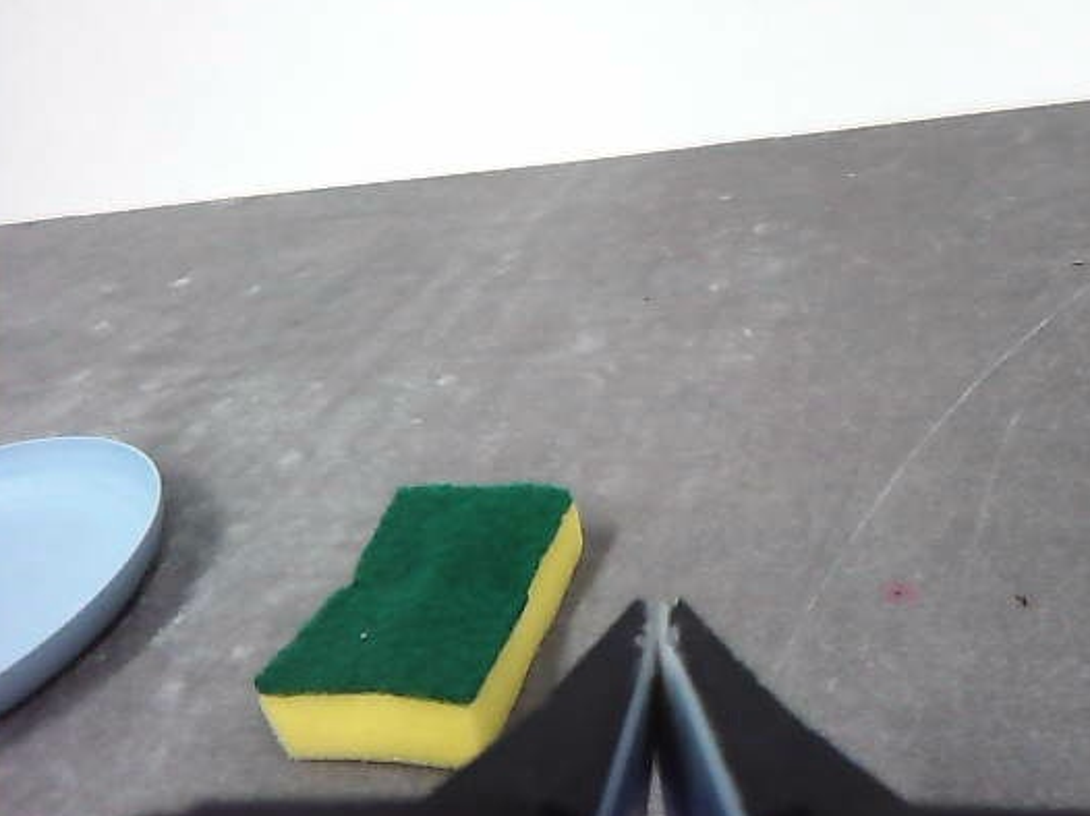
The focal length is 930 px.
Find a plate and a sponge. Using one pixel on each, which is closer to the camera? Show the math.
Plate: at (69, 506), depth ≈ 42.0 cm
Sponge: at (405, 672), depth ≈ 26.4 cm
Compare the depths: 26.4 < 42.0
Closer: sponge
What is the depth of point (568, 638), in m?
0.308
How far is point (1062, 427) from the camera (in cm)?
36.3
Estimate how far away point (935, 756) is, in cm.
25.1
